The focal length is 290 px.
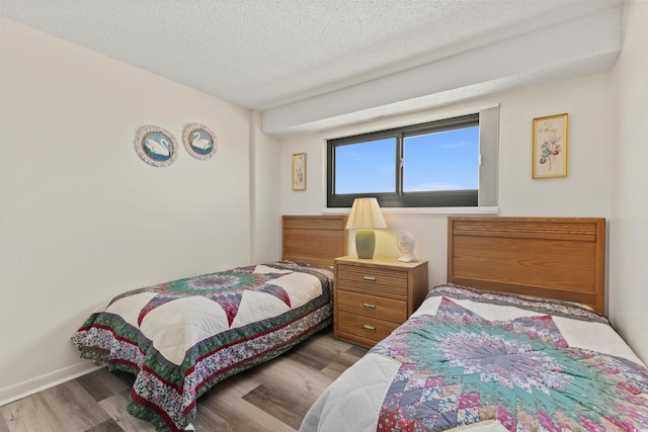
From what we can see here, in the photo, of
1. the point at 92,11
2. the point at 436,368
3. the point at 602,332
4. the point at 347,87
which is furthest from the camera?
the point at 347,87

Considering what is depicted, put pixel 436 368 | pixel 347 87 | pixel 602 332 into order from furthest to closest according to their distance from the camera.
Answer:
pixel 347 87 → pixel 602 332 → pixel 436 368

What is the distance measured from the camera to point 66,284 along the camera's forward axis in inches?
76.5

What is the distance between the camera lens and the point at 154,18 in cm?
170

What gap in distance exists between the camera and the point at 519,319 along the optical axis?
1.55 meters

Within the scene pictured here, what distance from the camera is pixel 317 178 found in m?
3.19

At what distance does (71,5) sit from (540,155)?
3.04 m

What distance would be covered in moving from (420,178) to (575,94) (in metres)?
1.16

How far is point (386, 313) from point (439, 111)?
1718 millimetres

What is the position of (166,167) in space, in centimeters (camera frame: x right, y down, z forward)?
(-137, -42, 249)

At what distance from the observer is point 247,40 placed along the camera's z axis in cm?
190

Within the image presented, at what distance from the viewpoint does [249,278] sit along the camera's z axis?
250 centimetres

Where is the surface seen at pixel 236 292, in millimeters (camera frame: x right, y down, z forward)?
(-642, 564, 2094)

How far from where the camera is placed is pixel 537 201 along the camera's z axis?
199 cm

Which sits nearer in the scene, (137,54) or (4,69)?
(4,69)

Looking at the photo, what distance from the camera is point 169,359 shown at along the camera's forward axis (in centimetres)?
151

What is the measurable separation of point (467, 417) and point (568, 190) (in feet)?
5.82

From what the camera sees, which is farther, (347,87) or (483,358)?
(347,87)

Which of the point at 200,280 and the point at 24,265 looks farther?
the point at 200,280

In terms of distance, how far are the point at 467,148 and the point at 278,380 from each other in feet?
7.53

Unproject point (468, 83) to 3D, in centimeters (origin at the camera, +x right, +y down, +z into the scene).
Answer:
(99, -91, 197)

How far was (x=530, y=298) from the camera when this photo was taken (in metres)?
1.85

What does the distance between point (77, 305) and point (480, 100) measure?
130 inches
